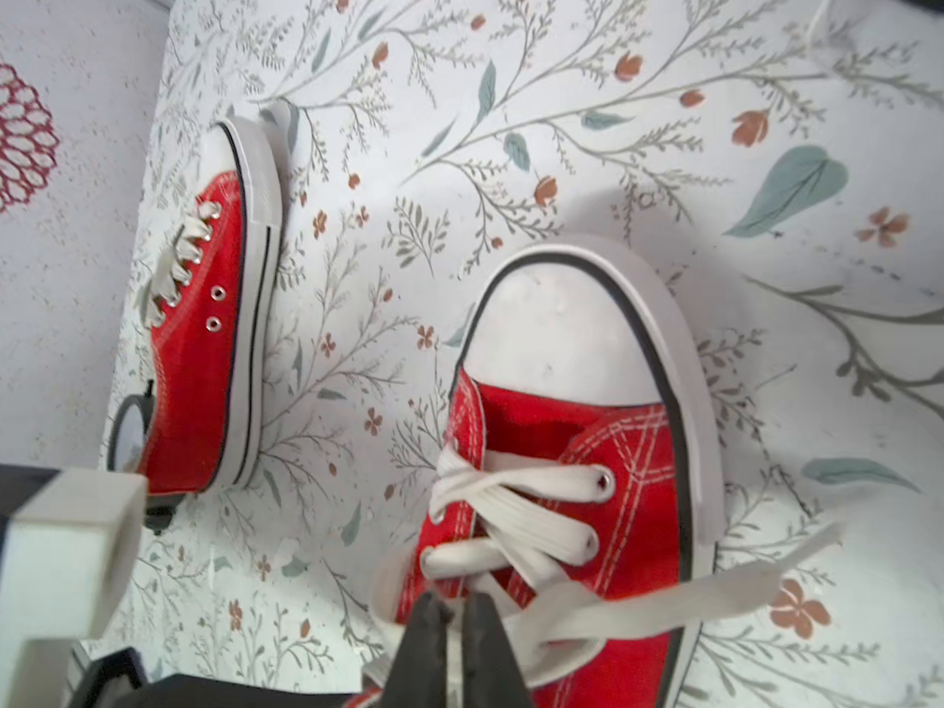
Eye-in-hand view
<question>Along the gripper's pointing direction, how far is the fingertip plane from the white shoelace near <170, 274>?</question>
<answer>~0.251 meters</answer>
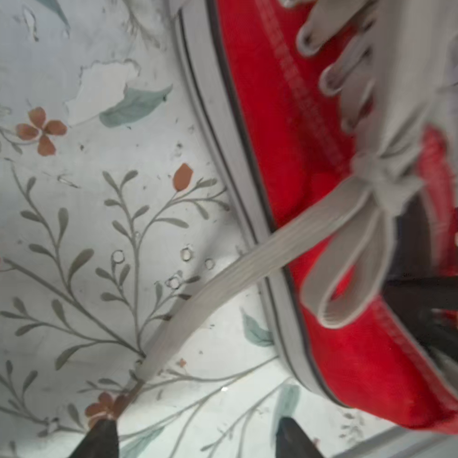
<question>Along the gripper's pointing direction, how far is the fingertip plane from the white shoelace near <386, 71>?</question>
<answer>~0.026 meters</answer>
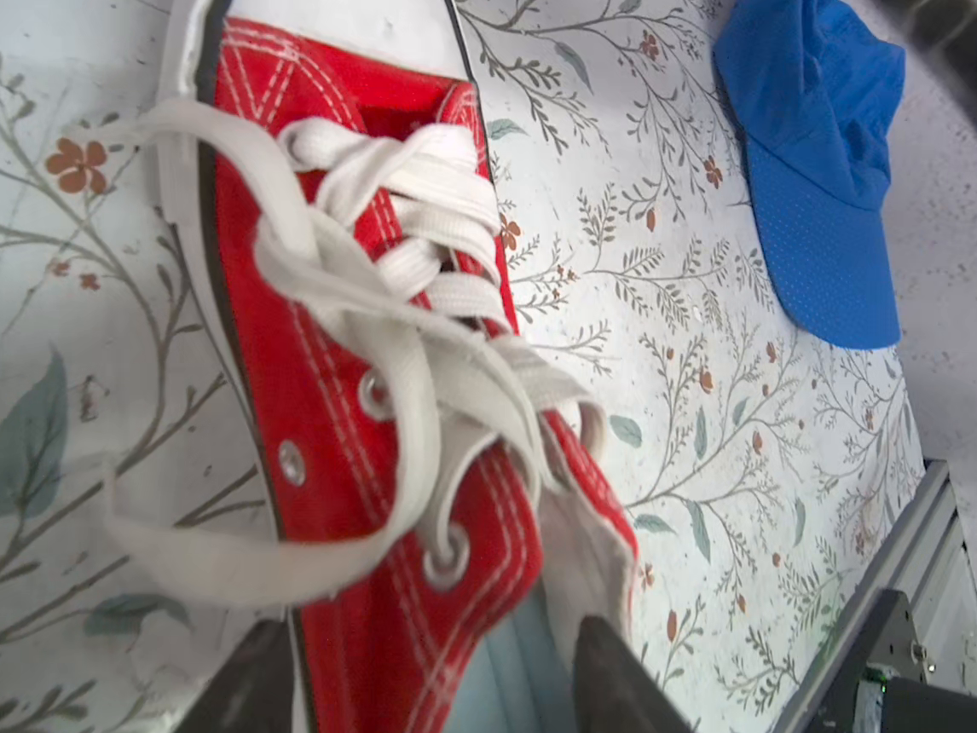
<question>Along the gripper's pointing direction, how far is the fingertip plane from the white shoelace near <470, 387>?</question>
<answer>~0.019 meters</answer>
